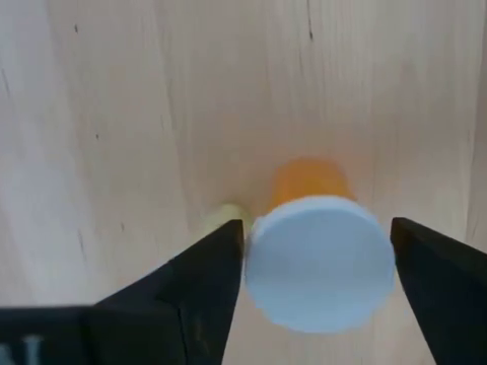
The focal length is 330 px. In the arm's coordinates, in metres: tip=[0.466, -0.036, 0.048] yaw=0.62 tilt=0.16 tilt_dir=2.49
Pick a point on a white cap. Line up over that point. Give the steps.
White cap: at (321, 264)
Where the gripper would land: (318, 234)
Error right in the picture: about 0.000 m
Error up in the picture: about -0.001 m
Picture right, in the arm's axes = (cos(yaw), sin(yaw)) = (cos(0.62), sin(0.62)) = (0.814, 0.581)
Picture up, in the arm's axes = (-sin(yaw), cos(yaw)) = (-0.581, 0.814)
Move = error right * picture right + error up * picture up = 0.000 * (0.814, 0.581) + (-0.001) * (-0.581, 0.814) = (0.001, -0.001) m
Target = tip + move = (0.466, -0.036) + (0.001, -0.001) = (0.467, -0.037) m
Length of the move = sqrt(0.001^2 + (-0.001)^2) = 0.001 m
Already lined up (within 0.02 m)? 0.001 < 0.02, so yes
